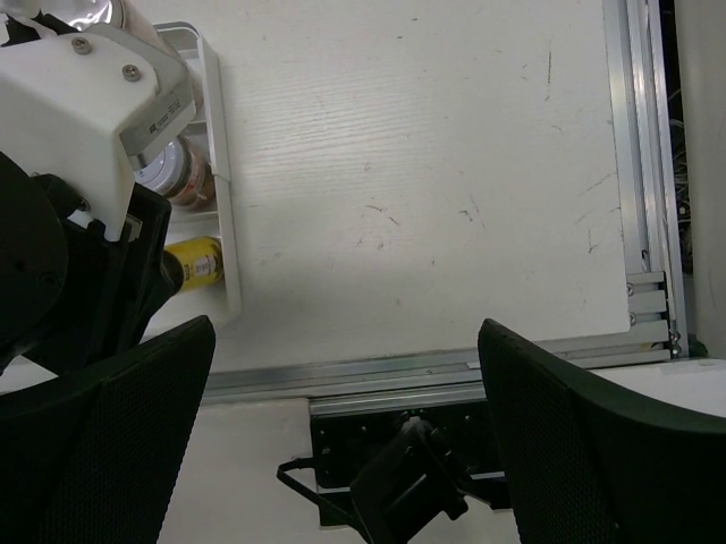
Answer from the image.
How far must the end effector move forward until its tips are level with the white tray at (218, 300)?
169 mm
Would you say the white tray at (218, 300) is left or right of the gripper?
left
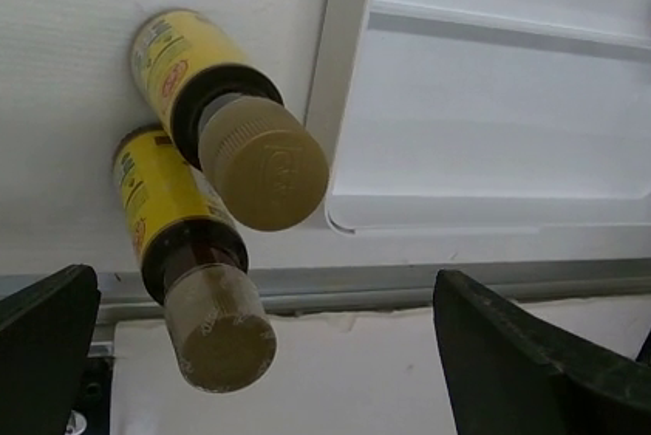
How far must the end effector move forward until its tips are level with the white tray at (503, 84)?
186 mm
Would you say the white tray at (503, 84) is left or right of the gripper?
right
